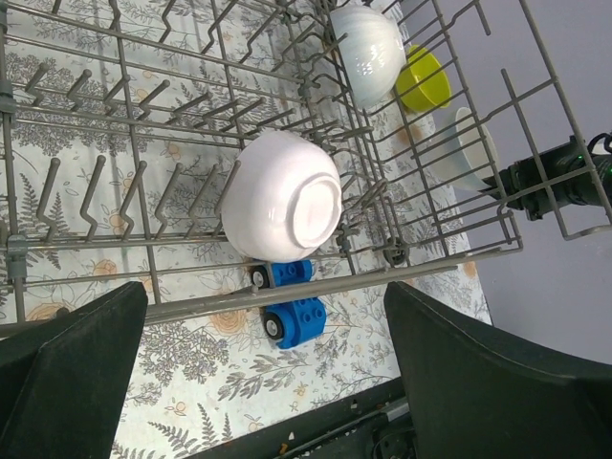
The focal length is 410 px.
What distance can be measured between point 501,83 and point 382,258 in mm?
428

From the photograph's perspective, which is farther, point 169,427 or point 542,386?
point 169,427

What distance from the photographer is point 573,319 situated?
0.685 meters

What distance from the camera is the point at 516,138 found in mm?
732

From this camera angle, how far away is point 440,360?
10.4cm

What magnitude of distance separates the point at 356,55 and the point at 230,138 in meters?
0.162

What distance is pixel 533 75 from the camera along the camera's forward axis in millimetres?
713

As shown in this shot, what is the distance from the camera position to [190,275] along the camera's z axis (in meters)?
0.364

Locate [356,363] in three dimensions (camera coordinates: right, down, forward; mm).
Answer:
(56, 152, 468)

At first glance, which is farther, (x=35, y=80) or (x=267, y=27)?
(x=267, y=27)

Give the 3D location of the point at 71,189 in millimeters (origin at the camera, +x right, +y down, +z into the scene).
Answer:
(-189, -32, 315)

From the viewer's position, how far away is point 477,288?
0.695 metres

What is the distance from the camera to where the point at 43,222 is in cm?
29.5

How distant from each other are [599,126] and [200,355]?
0.669 metres

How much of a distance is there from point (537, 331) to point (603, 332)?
0.091m

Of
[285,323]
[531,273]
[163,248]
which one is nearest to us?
[163,248]

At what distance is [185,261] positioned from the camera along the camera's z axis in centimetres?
36.5

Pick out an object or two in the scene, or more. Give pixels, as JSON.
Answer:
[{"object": "blue toy car", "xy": [295, 306]}]
